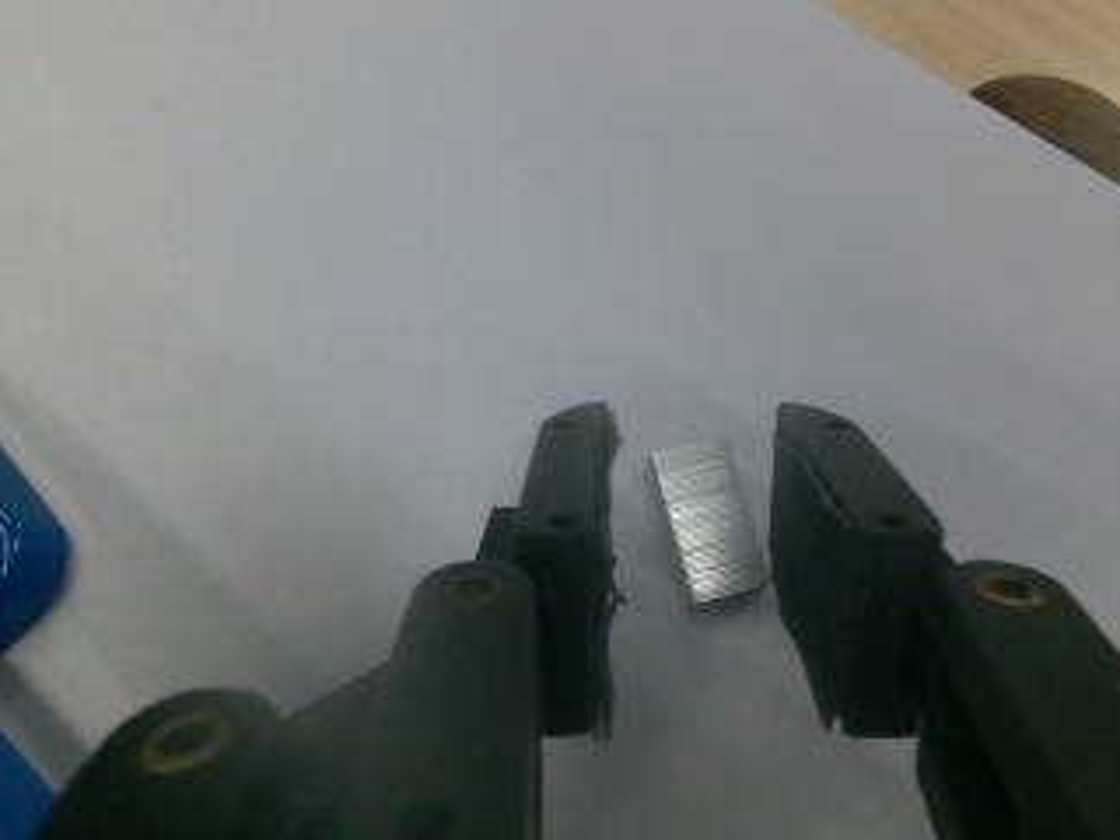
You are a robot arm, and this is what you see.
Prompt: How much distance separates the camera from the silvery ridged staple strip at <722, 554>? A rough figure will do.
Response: 11cm.

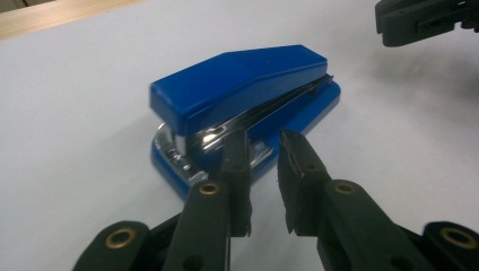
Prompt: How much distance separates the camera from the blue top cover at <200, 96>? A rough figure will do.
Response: 9cm.

